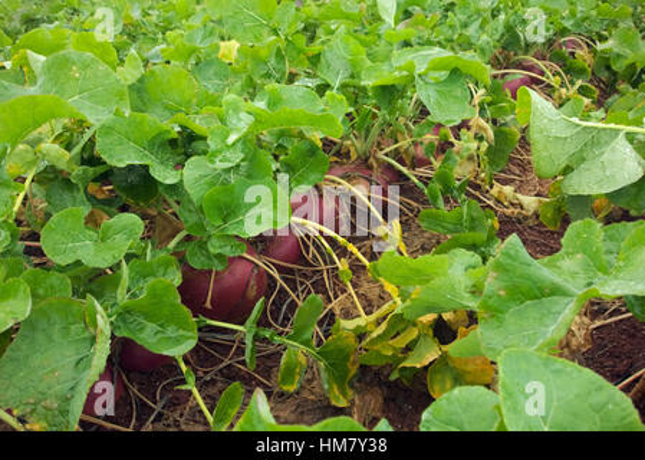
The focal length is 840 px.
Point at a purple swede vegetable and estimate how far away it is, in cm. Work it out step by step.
Pixel: (224, 289)
Opposite edges: (181, 298), (266, 282)
Size in the image = √((266 − 181)² + (298 − 282)²) = 86 px
Real size ≈ 12.0 cm
Depth = focal length × real size / size in the image = 840 × 12.0 / 86 = 117.2 cm
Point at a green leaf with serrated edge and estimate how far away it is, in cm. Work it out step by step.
Pixel: (269, 423)
Opposite edges: (242, 414), (364, 429)
Size in the image = √((364 − 242)² + (429 − 414)²) = 123 px
Real size ≈ 11.2 cm
Depth = focal length × real size / size in the image = 840 × 11.2 / 123 = 76.5 cm
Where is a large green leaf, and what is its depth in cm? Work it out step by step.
Pixel: (523, 304)
Opposite edges: (516, 236), (525, 347)
Size in the image = √((525 − 516)² + (347 − 236)²) = 111 px
Real size ≈ 11.2 cm
Depth = focal length × real size / size in the image = 840 × 11.2 / 111 = 84.8 cm
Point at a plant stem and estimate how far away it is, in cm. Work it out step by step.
Pixel: (333, 236)
Opposite edges: (292, 217), (368, 260)
Size in the image = √((368 − 292)² + (260 − 217)²) = 87 px
Real size ≈ 12.6 cm
Depth = focal length × real size / size in the image = 840 × 12.6 / 87 = 121.7 cm
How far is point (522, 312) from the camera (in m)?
0.850
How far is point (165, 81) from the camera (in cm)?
114.8
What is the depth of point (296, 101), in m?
1.094
